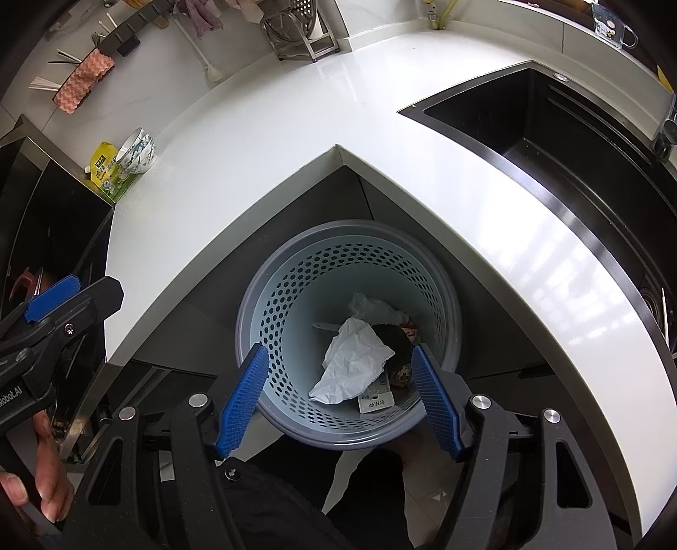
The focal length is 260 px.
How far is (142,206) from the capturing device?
0.421 meters

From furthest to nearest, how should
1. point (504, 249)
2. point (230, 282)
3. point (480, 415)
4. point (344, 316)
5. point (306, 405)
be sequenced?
point (344, 316)
point (230, 282)
point (306, 405)
point (504, 249)
point (480, 415)

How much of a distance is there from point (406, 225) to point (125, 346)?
45.6 cm

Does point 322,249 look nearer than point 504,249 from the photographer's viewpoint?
No

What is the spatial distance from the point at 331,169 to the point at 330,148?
3.0 cm

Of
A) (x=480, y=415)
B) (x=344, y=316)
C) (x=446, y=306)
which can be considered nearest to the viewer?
(x=480, y=415)

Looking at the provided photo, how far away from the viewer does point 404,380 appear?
44.4 cm

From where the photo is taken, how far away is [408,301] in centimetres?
41.0

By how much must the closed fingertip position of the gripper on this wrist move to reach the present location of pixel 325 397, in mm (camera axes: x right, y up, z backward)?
(-21, -113, -206)

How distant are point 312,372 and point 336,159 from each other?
1.124 feet

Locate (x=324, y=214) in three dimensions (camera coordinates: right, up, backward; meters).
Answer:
(-0.022, 0.110, -0.374)

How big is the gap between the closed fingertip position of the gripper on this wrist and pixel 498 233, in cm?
16.3

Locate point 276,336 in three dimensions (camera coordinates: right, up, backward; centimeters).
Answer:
(-9.4, -7.2, -37.5)

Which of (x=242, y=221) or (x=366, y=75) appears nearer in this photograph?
(x=242, y=221)

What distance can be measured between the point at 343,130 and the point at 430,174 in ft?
0.457

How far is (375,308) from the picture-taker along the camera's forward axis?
0.466 m

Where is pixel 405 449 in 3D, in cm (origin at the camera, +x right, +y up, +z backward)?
(23.4, -57.0, -77.0)

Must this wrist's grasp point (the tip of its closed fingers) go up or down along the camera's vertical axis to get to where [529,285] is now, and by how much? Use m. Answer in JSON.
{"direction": "up", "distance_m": 0.038}

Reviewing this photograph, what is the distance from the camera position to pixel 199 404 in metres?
0.069

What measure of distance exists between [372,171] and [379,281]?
197 millimetres

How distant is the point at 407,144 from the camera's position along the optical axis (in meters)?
0.249

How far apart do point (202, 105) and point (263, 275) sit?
24.82 inches

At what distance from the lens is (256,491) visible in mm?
177

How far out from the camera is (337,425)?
28.0 centimetres

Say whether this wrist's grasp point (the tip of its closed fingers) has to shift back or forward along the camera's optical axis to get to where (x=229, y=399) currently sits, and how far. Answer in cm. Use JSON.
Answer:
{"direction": "back", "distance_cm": 5.2}

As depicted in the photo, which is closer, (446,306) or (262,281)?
(446,306)

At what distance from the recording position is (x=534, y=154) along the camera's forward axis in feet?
1.325
